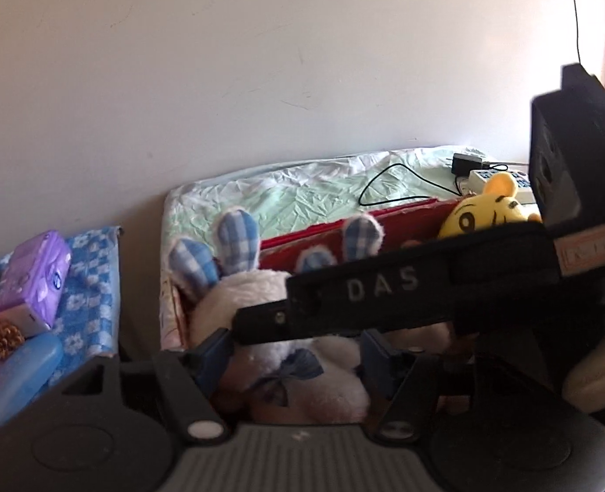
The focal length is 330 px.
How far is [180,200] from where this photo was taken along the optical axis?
1.769 ft

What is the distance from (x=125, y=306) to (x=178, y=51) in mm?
566

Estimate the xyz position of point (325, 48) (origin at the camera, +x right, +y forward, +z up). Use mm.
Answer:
(44, 534, 373)

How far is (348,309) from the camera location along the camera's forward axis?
0.306ft

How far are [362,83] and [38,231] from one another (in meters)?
0.734

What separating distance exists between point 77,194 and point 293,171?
0.429 meters

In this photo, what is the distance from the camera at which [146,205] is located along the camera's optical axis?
58.7cm

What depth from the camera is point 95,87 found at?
1.412ft

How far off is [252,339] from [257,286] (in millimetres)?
41

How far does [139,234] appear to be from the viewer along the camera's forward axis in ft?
2.008

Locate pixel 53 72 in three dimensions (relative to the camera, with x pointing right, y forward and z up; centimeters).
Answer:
(-42.6, 37.8, 30.2)

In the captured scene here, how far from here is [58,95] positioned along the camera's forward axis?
0.406 meters

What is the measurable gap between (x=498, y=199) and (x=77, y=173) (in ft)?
2.120

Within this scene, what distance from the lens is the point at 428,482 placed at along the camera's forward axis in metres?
0.044

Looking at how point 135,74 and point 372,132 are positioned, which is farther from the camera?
point 372,132

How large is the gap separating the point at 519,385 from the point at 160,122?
0.601 metres

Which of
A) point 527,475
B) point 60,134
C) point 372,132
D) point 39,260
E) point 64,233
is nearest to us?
point 527,475

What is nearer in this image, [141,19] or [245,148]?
[141,19]

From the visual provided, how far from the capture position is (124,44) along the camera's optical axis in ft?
1.344

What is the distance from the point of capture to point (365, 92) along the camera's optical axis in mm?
612

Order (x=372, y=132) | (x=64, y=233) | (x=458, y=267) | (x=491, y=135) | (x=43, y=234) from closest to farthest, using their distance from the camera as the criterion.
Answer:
1. (x=458, y=267)
2. (x=43, y=234)
3. (x=64, y=233)
4. (x=372, y=132)
5. (x=491, y=135)

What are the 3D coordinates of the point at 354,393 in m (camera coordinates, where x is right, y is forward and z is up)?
(0.029, 0.169, -0.083)

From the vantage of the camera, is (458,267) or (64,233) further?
(64,233)
